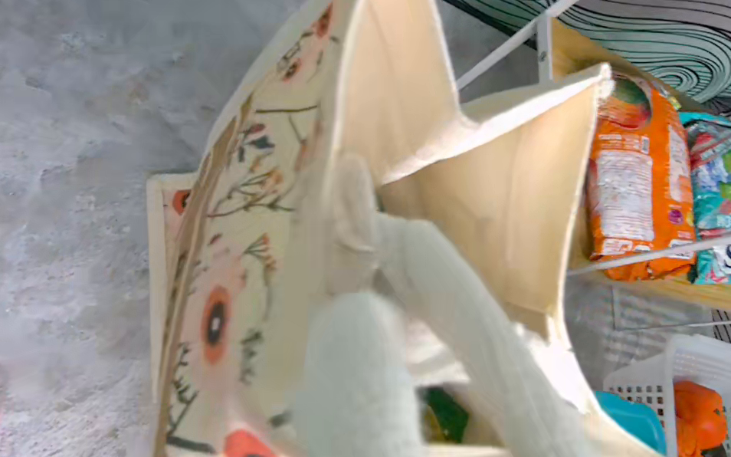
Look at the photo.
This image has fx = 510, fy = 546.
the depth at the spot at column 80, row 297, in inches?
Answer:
14.1
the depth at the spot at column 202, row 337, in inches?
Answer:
7.1
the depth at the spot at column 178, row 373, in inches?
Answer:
7.5
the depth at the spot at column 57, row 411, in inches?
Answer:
13.3
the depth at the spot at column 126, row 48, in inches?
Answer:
16.0
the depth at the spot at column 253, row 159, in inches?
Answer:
7.2
